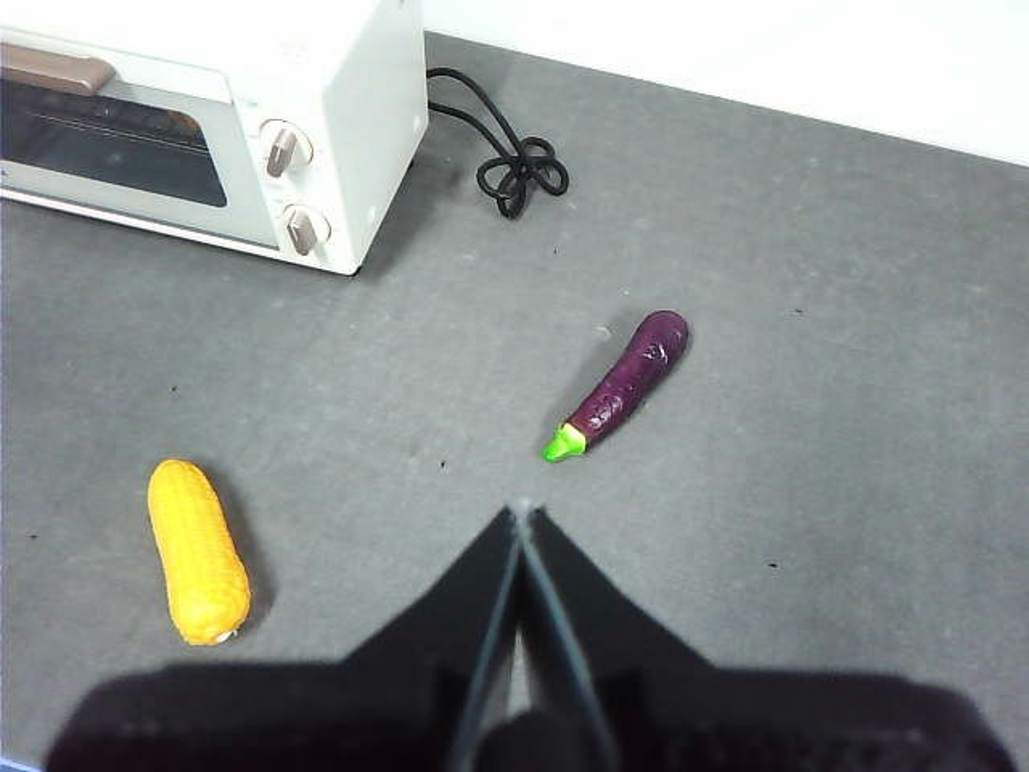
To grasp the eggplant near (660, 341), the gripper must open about 1.3in.
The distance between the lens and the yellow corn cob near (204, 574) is 17.4in.
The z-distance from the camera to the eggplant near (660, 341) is 22.3in.
